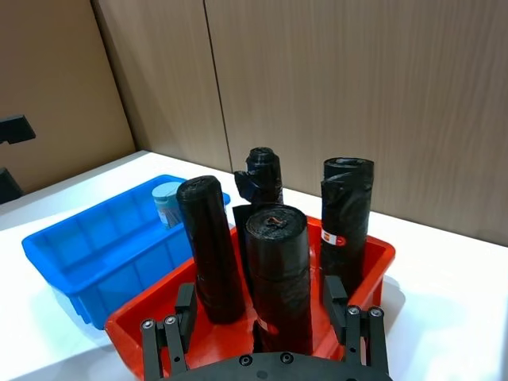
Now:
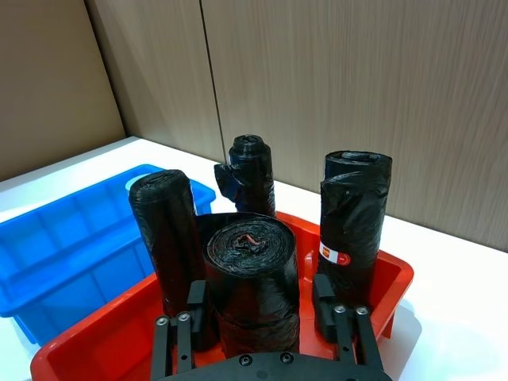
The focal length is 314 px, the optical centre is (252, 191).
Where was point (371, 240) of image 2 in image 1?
[361, 225]
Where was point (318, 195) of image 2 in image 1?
[316, 196]
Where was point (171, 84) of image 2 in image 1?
[180, 102]
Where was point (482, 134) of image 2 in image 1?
[448, 141]
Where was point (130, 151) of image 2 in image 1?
[142, 164]
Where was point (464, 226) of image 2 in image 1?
[440, 218]
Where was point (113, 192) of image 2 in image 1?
[139, 199]
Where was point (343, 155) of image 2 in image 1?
[337, 160]
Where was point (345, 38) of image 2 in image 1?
[335, 65]
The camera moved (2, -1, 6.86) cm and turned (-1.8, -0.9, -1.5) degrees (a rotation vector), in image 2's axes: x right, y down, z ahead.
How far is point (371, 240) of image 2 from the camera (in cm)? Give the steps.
Same point in image 1: (361, 225)
Lens distortion: small
With the camera's turn undone = (361, 225) rotated by (1.8, 0.9, 1.5) degrees = (365, 218)
Disparity in y = 218 - 240 = -22 px
Pixels from centre = 218 - 191 = 27 px
Depth = (focal length * move down - pixels from centre * move ahead) / disparity = (314 * (-1) - 27 * 6.86) / (-22) = (-314 - 185.22) / (-22) = -499.22 / (-22) = 22.7 cm
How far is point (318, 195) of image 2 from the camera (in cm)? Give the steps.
Same point in image 1: (316, 196)
Lens distortion: small
With the camera's turn undone = (316, 196) rotated by (1.8, 0.9, 1.5) degrees = (321, 188)
Disparity in y = 188 - 195 = -7 px, too small to triangulate
Depth ≈ 49.7 cm
